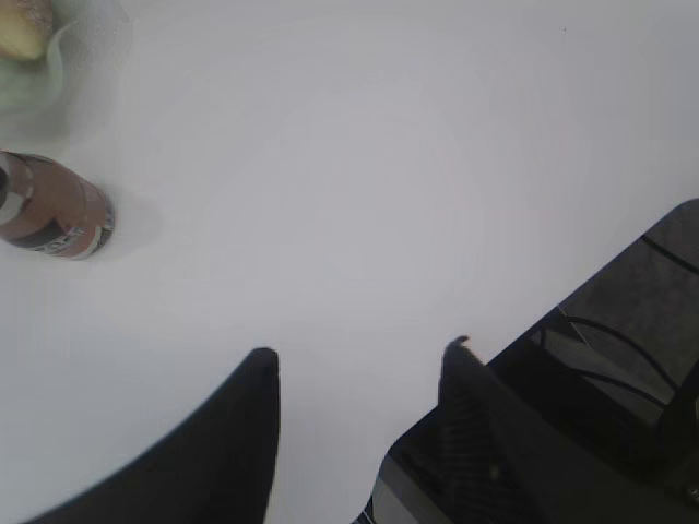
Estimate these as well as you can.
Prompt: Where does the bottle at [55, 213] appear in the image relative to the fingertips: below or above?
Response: In the image, the bottle at [55, 213] is above the fingertips.

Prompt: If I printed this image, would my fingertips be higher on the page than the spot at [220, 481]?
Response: Yes.

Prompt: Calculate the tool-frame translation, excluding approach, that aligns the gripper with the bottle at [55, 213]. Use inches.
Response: You'd move 7.1 in left and 1.0 in down.

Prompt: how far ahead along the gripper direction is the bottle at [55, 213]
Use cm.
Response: 20.7 cm forward.

